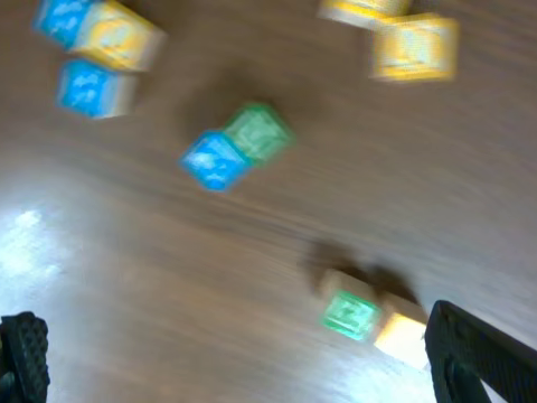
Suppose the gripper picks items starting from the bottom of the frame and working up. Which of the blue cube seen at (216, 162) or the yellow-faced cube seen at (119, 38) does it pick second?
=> The yellow-faced cube
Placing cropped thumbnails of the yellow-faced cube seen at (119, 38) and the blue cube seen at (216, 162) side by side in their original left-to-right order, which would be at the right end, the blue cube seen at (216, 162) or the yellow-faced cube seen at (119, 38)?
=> The blue cube
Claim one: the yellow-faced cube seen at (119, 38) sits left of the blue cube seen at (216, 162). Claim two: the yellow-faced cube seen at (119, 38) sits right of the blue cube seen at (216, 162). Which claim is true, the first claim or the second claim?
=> The first claim
